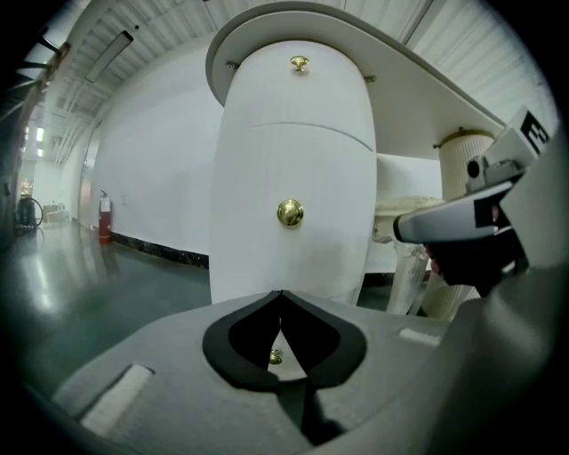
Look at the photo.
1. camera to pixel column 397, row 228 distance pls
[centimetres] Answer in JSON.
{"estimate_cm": 9.2}
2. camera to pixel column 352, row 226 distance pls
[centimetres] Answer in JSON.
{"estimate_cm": 17.1}
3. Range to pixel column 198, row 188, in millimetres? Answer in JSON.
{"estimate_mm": 687}
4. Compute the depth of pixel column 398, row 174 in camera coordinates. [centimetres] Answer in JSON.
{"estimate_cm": 60.1}
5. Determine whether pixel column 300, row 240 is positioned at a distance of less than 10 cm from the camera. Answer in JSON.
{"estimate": false}
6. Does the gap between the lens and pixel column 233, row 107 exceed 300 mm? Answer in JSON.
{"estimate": false}
